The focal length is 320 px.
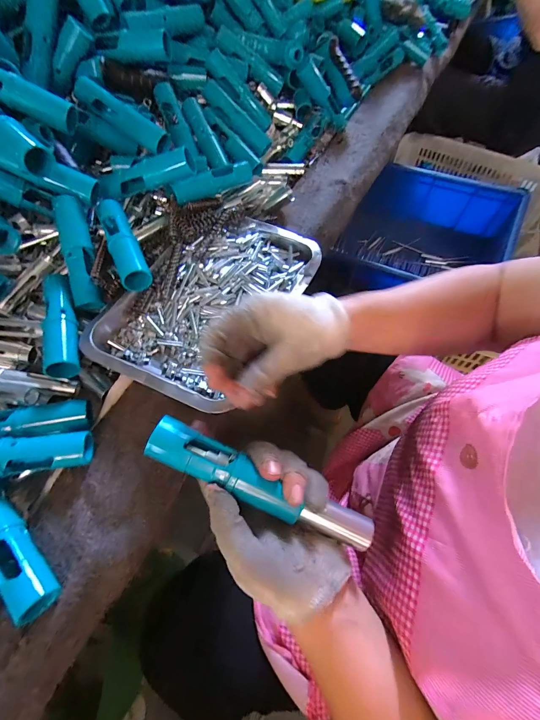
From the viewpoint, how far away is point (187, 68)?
49.4 cm

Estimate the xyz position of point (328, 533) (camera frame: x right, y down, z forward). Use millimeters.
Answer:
(43, 128, 234)

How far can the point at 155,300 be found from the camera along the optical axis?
36.2 centimetres

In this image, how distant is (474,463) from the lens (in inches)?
8.59

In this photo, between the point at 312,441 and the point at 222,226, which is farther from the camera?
the point at 312,441

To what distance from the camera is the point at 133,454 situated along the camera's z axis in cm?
29.8

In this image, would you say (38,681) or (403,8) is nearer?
(38,681)

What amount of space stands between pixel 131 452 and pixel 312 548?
0.183 metres

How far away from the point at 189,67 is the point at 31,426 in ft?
1.841

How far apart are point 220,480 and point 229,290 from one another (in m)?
0.210

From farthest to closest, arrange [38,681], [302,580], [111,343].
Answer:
1. [111,343]
2. [38,681]
3. [302,580]

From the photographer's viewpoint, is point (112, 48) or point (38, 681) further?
point (112, 48)

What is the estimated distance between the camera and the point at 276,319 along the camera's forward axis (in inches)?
9.21

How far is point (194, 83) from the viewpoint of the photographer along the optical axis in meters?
0.495

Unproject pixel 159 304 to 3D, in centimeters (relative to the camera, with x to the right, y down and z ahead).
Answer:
(-12.4, -6.2, 35.7)

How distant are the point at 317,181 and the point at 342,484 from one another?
487 mm

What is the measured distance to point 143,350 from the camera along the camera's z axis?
338 mm

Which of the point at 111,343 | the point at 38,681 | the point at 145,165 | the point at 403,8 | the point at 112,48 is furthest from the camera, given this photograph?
the point at 403,8

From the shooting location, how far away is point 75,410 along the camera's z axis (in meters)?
0.303

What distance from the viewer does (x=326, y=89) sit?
54.3 cm

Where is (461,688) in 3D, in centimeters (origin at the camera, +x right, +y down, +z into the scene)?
(10.0, 17.2, 16.6)

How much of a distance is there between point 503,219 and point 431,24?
1.616 feet

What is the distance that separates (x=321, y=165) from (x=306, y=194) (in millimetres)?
71
